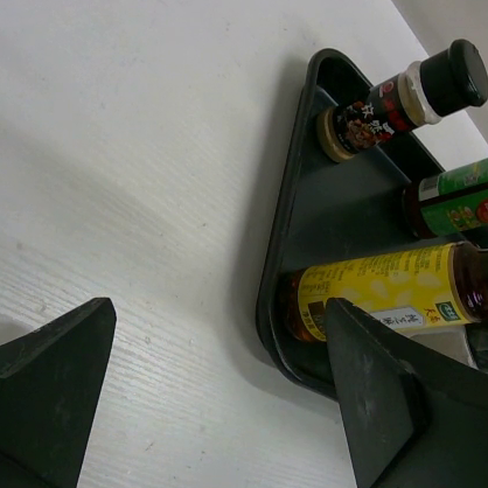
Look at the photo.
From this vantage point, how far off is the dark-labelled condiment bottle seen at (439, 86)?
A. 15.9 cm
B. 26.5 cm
B

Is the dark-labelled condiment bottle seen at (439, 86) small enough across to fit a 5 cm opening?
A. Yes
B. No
A

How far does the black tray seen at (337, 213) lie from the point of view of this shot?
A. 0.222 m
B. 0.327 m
B

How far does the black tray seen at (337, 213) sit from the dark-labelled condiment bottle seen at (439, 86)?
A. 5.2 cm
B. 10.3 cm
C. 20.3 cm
B

